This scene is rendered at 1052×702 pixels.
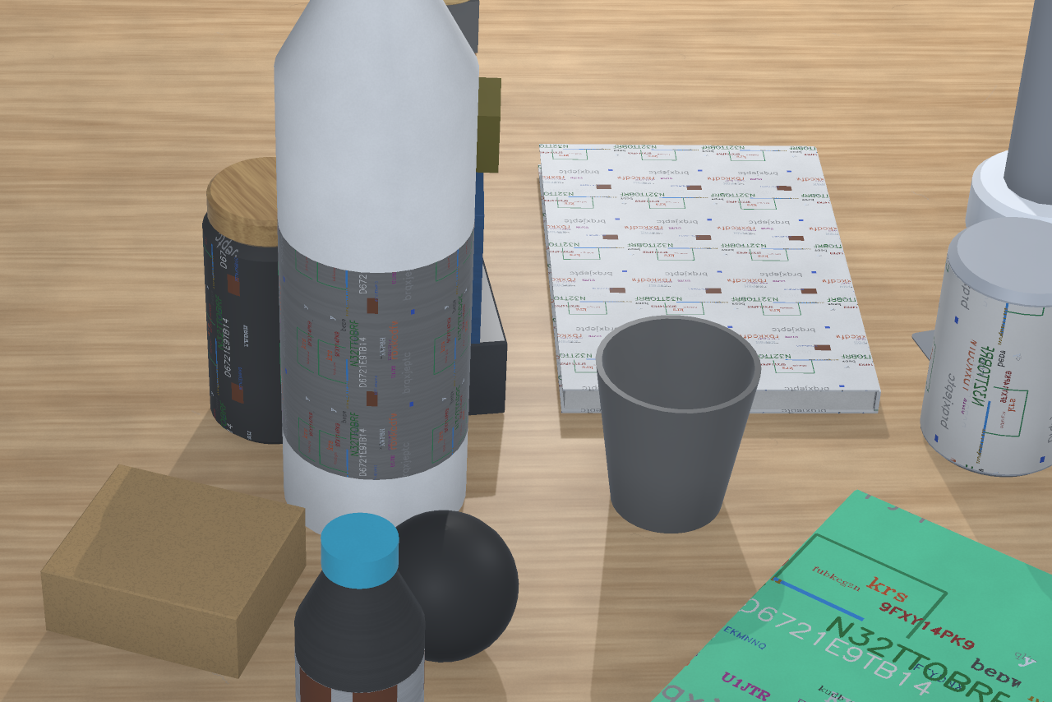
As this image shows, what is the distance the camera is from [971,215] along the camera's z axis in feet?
4.623

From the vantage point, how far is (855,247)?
1.406 meters

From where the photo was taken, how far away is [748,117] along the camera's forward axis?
1517 millimetres

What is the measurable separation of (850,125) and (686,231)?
18.1 cm

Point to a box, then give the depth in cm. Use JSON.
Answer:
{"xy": [175, 570], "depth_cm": 111.0}

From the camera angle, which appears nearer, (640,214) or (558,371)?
(558,371)

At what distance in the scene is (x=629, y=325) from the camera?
1.197 metres

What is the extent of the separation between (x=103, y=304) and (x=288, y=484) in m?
0.197

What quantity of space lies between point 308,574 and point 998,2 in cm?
71.4

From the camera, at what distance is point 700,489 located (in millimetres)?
1182

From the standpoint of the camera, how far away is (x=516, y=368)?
4.271 feet

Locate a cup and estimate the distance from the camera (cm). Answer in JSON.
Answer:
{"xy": [667, 445], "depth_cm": 115.8}

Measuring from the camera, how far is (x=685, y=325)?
1.204 meters

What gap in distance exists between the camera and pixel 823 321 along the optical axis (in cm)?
132.0

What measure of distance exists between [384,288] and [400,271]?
1.1cm

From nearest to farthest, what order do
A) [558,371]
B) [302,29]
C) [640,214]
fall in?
1. [302,29]
2. [558,371]
3. [640,214]

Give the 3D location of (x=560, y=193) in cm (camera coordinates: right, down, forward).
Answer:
(2.0, -8.8, 141.2)

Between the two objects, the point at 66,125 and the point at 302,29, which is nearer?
the point at 302,29

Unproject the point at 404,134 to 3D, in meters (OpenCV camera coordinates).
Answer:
(-0.051, -0.090, 1.055)
